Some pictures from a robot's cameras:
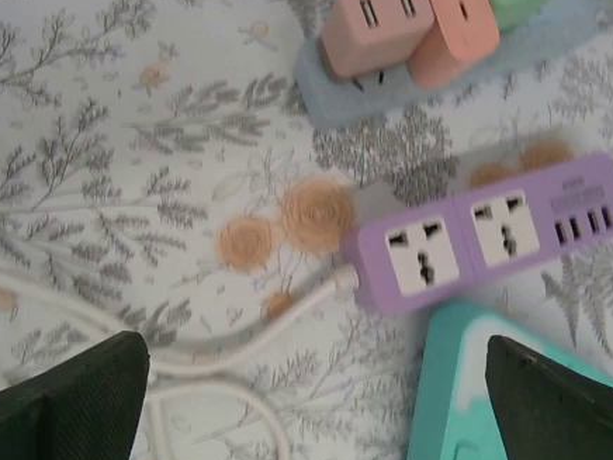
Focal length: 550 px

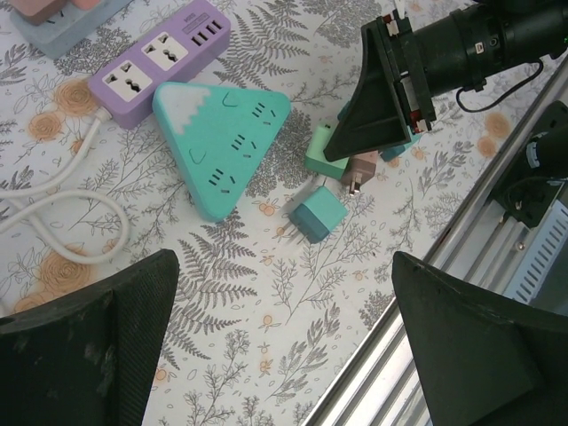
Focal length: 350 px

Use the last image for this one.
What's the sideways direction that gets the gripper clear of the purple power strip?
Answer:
Right
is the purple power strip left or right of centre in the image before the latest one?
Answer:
Right
